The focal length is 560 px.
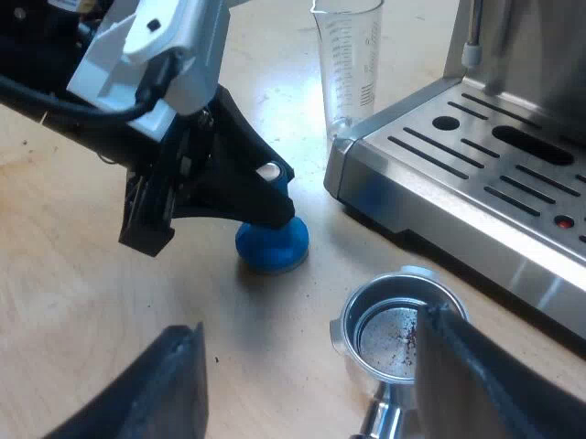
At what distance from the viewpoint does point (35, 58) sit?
0.783 ft

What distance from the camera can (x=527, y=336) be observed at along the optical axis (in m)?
0.33

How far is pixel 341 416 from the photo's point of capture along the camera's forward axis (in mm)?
298

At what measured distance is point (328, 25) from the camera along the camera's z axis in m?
0.41

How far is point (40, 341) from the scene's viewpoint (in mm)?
351

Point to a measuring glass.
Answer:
[351, 64]

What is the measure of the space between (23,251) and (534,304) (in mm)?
349

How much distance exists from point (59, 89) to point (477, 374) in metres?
0.23

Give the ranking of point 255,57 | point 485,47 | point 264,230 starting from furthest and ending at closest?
point 255,57 > point 485,47 > point 264,230

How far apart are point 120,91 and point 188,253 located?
16.3 cm

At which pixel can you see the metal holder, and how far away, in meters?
(389,343), 0.279 meters

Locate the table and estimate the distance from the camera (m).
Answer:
(73, 274), 0.392 m

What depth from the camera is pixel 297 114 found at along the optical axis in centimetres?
52.6

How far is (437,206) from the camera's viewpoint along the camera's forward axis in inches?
13.34

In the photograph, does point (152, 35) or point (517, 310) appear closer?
point (152, 35)

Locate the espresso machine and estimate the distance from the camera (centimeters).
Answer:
(476, 174), 35.0 centimeters

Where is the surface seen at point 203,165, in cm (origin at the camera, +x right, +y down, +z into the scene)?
(-5.1, -3.4, 29.3)

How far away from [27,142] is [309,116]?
0.868 ft

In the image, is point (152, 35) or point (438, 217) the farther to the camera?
point (438, 217)

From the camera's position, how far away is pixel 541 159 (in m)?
0.36

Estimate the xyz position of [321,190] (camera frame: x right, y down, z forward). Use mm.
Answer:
(16, -31, 439)
